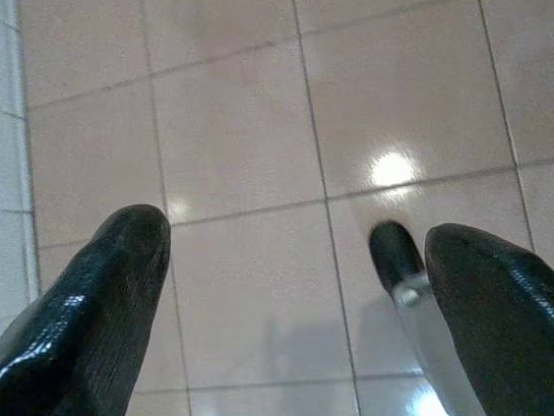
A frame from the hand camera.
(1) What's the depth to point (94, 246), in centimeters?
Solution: 7.5
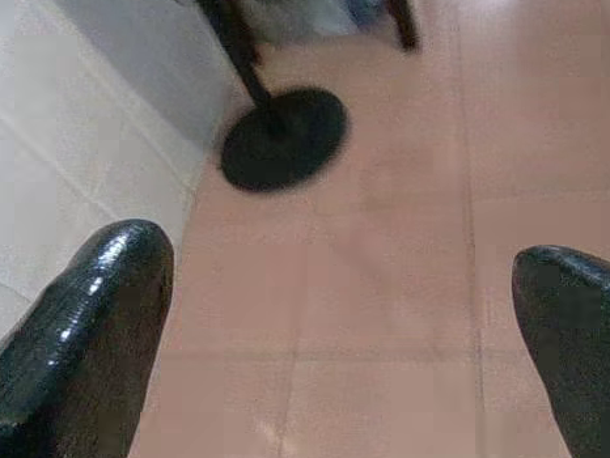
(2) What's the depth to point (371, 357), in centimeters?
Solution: 84.0
